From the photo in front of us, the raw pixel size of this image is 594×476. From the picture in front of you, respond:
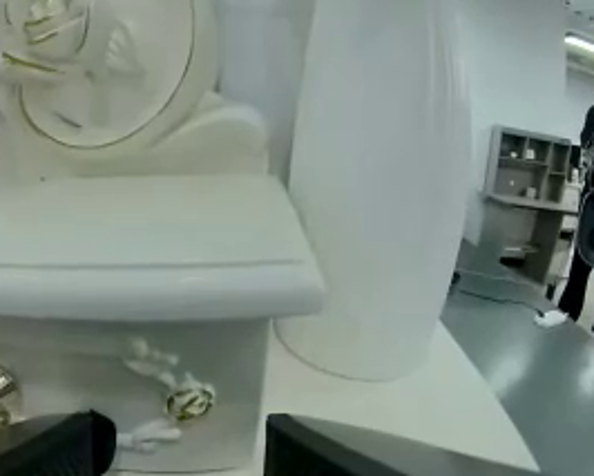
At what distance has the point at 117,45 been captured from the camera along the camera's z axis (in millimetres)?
149

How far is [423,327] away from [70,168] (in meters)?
0.219

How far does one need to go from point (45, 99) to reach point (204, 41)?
99 millimetres

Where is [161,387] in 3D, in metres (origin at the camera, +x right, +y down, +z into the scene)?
(-0.037, 0.044, 0.087)

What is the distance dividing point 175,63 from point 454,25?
0.435 feet

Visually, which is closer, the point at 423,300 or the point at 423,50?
the point at 423,50

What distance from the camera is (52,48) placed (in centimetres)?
13.1

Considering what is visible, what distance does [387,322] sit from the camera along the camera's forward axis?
0.175 meters

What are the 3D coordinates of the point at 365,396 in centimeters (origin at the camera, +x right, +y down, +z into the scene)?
(3.7, 7.8, 16.5)

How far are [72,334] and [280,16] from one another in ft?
0.660

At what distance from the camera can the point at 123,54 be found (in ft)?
0.500

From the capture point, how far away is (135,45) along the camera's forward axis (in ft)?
0.497

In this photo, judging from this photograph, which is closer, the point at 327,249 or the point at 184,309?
the point at 184,309

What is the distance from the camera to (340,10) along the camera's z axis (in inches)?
5.87

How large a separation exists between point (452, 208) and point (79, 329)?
0.164 meters

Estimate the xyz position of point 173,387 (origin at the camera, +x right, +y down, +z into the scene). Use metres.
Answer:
(-0.034, 0.044, 0.088)

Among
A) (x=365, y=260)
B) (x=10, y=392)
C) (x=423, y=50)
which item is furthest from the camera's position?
(x=365, y=260)

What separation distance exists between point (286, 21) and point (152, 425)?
0.705ft

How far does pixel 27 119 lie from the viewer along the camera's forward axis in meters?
0.151

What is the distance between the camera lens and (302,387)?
0.168 m

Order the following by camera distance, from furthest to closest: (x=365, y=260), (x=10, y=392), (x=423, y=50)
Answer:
(x=365, y=260)
(x=423, y=50)
(x=10, y=392)

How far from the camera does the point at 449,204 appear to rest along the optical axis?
0.538ft

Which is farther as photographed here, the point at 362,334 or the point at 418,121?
the point at 362,334
